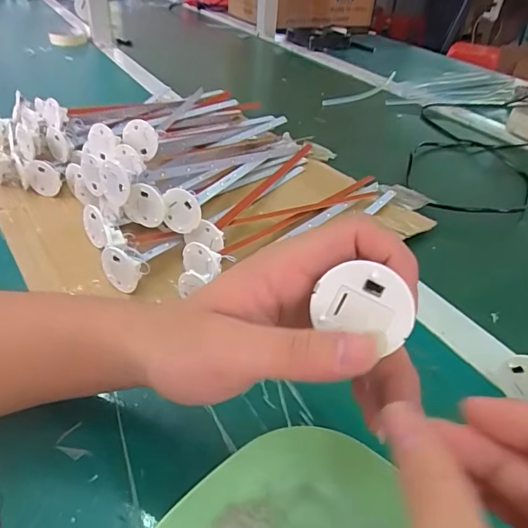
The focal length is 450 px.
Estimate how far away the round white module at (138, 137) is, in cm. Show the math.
Edge pixels: (126, 124), (157, 151)
Actual size ≈ 4.0 cm
Size in pixels = sqrt((157 - 126)^2 + (151 - 124)^2) = 41 px
Depth = focal length * actual size / size in pixels = 450 * 4.0 / 41 = 43.9 cm
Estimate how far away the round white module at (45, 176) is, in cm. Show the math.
Edge pixels: (25, 176), (60, 176)
Actual size ≈ 3.8 cm
Size in pixels = 60 - 25 = 35 px
Depth = focal length * actual size / size in pixels = 450 * 3.8 / 35 = 48.9 cm
